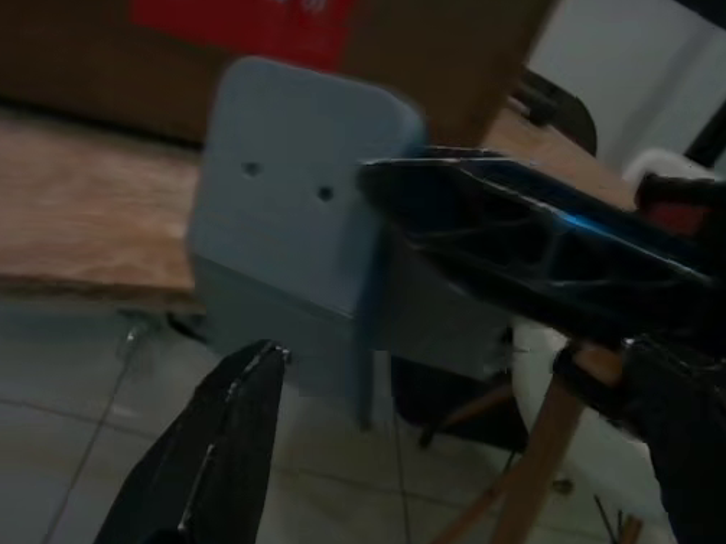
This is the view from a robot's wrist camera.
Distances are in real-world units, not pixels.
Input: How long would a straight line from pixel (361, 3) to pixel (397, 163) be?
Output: 0.212 m
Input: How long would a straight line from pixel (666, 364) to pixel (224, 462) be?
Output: 0.069 m
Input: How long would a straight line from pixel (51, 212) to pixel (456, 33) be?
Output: 0.228 m
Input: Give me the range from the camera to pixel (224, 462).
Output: 0.078 m
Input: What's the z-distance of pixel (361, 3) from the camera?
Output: 0.302 m
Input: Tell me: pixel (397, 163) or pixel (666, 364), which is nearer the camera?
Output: pixel (666, 364)
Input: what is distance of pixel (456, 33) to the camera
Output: 0.331 m
